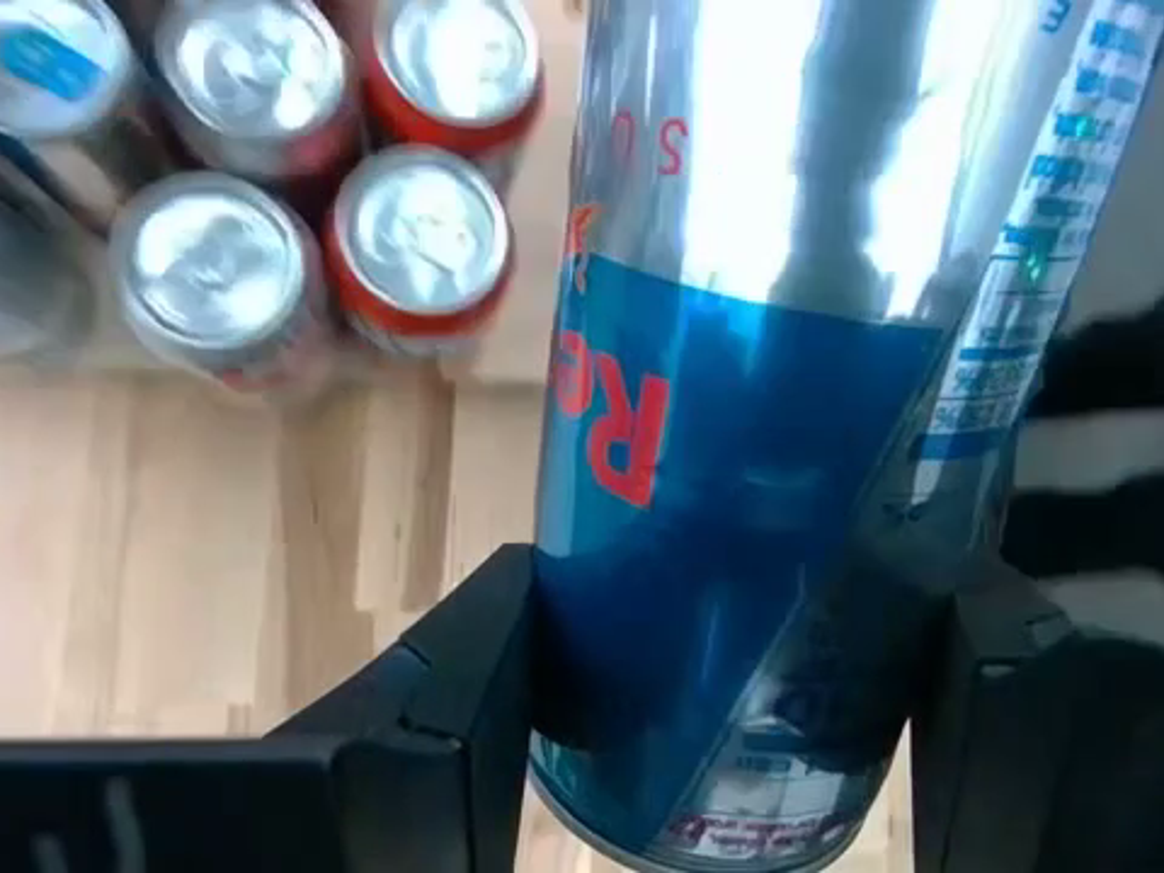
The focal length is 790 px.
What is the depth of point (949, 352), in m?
0.068
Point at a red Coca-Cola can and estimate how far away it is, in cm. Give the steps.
Position in the image: (452, 64)
Opposite edges: (364, 95), (541, 95)
Apparent span = 541 − 364 = 177 px
Actual span ≈ 6.0 cm
Distance from the camera = focal length × actual span ÷ apparent span = 790 × 6.0 ÷ 177 = 26.8 cm
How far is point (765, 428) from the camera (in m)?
0.071
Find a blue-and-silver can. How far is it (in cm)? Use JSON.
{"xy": [806, 149], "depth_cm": 6.3}
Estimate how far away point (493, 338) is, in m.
0.387
